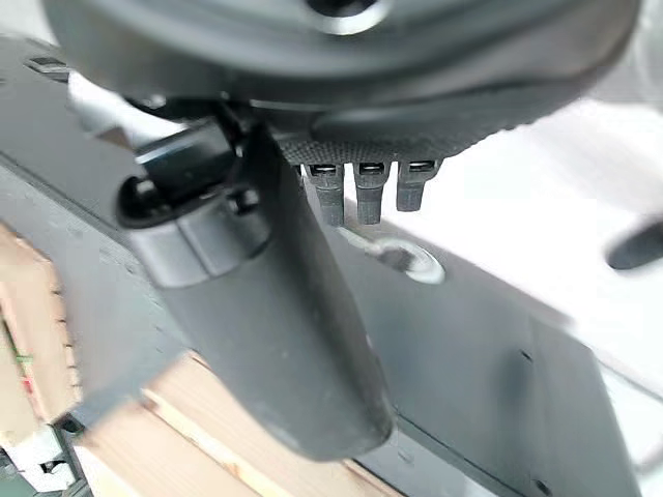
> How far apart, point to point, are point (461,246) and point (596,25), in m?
0.592 metres
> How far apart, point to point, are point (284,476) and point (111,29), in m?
0.391 metres
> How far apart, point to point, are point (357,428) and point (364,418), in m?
0.003 metres
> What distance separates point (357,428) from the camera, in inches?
3.5 inches
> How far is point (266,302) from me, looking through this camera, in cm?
6.2 centimetres
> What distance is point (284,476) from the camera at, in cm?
33.1 centimetres
